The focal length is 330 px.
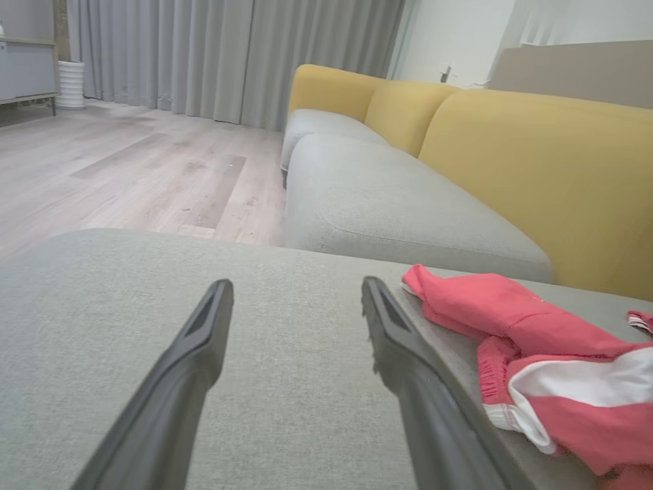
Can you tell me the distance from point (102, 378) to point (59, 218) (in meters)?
1.177

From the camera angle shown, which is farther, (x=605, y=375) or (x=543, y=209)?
(x=543, y=209)

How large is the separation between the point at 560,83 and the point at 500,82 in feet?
1.354

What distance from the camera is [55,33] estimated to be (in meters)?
2.432

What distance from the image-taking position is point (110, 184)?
1.420 meters

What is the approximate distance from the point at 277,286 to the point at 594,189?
77.7cm

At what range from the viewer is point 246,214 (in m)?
1.447

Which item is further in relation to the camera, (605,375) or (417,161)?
(417,161)

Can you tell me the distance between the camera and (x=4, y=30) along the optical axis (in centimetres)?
207.9

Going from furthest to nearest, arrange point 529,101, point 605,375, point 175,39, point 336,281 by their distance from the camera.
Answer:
point 175,39 > point 529,101 > point 336,281 > point 605,375

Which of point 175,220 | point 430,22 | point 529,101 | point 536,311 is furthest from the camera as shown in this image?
point 430,22

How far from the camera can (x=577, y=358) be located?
0.229 meters

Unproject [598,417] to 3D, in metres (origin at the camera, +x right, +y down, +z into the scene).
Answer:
(0.161, 0.102, 0.200)

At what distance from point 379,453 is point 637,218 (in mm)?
761

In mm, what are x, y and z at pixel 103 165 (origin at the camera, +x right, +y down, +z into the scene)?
(-1145, -414, 1613)

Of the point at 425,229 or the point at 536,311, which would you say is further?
the point at 425,229

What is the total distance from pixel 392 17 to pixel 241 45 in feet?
4.901

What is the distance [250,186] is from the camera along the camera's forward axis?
1796 mm

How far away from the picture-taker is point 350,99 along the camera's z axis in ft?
8.999

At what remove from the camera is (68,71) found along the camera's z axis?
2.444 m

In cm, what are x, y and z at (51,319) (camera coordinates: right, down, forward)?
(-22.8, 6.2, 25.0)

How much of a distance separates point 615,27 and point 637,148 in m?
0.926

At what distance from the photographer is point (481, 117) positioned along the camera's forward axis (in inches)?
49.17
